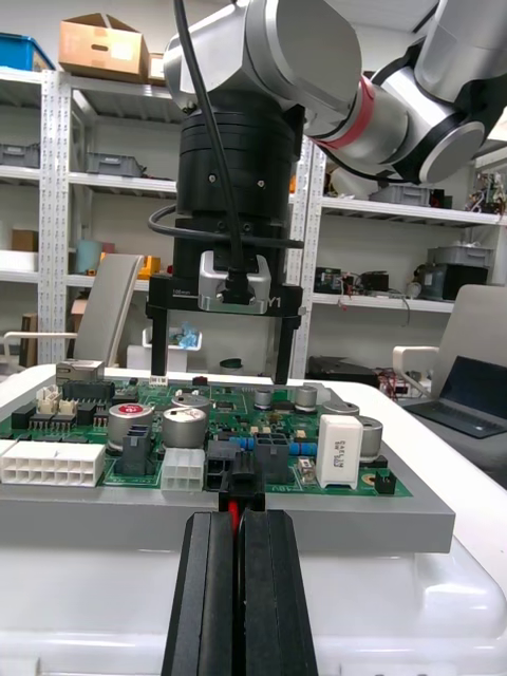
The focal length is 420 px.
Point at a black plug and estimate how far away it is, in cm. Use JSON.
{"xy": [240, 479], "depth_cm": 12.5}
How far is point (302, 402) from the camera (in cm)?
24.4
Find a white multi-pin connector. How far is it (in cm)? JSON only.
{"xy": [53, 461], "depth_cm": 14.6}
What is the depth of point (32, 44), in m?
2.067
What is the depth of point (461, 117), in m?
0.402
